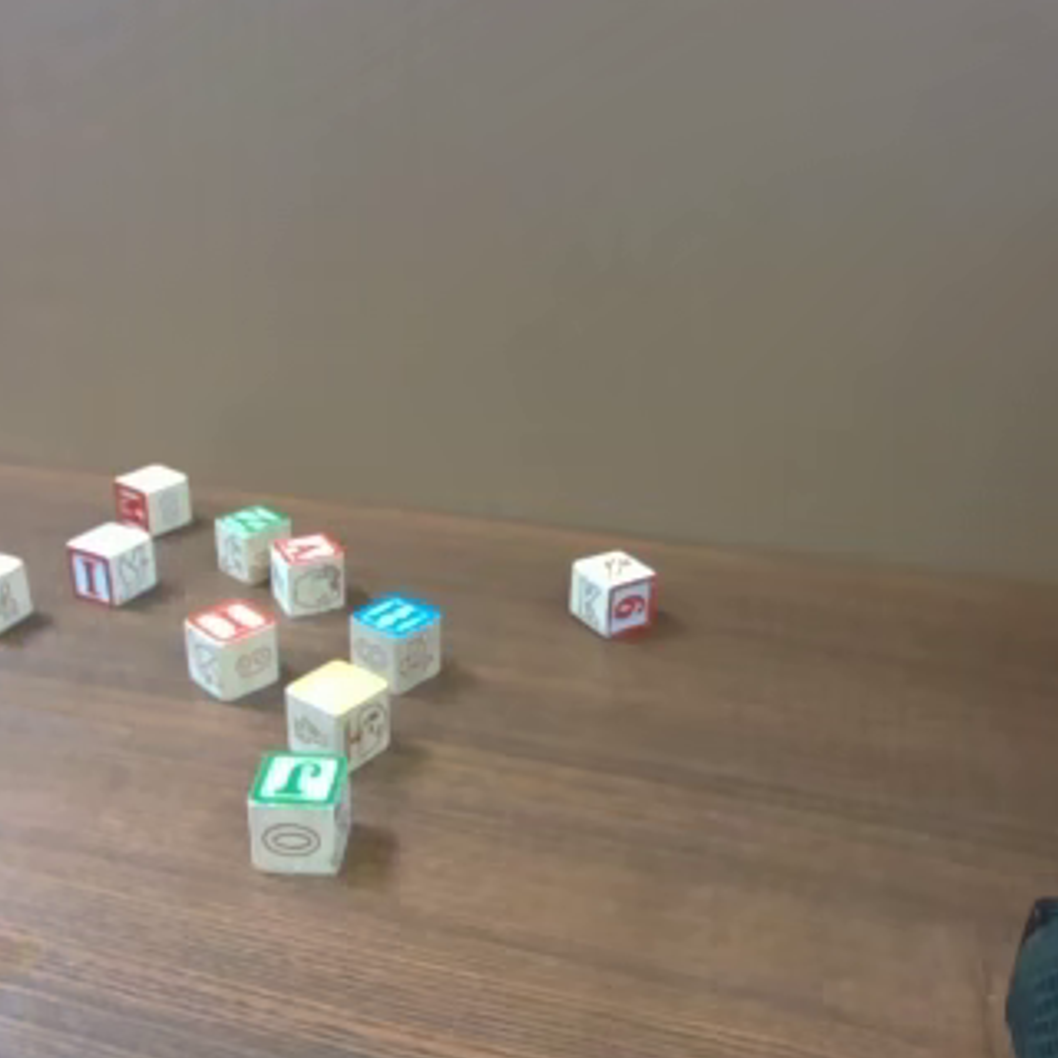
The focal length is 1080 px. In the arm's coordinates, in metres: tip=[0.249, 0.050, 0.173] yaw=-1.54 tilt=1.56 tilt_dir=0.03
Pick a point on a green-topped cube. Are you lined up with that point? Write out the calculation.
Green-topped cube: at (302, 778)
Where the gripper would land if lowered vertically: below the picture
Gap right in the picture ≈ -0.063 m
Gap up in the picture ≈ 0.226 m
Picture right, in the arm's axes = (cos(yaw), sin(yaw)) = (cos(-1.54), sin(-1.54)) = (0.031, -1.000)
Picture up, in the arm's axes = (-sin(yaw), cos(yaw)) = (1.000, 0.031)
Move = gap right * picture right + gap up * picture up = -0.063 * (0.031, -1.000) + 0.226 * (1.000, 0.031) = (0.224, 0.070) m
Target = tip + move = (0.249, 0.050) + (0.224, 0.070) = (0.473, 0.120) m
Length of the move = sqrt(0.224^2 + 0.070^2) = 0.235 m
Lined up (within 0.02 m)? 0.235 >= 0.02, so no
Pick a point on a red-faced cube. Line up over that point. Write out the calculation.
Red-faced cube: at (613, 580)
Where the gripper would land if lowered vertically: below the picture
Gap right in the picture ≈ 0.058 m
Gap up in the picture ≈ 0.392 m
Picture right, in the arm's axes = (cos(yaw), sin(yaw)) = (cos(-1.54), sin(-1.54)) = (0.031, -1.000)
Picture up, in the arm's axes = (-sin(yaw), cos(yaw)) = (1.000, 0.031)
Move = gap right * picture right + gap up * picture up = 0.058 * (0.031, -1.000) + 0.392 * (1.000, 0.031) = (0.394, -0.046) m
Target = tip + move = (0.249, 0.050) + (0.394, -0.046) = (0.643, 0.004) m
Length of the move = sqrt(0.394^2 + (-0.046)^2) = 0.397 m
Already lined up (within 0.02 m)? 0.397 >= 0.02, so no
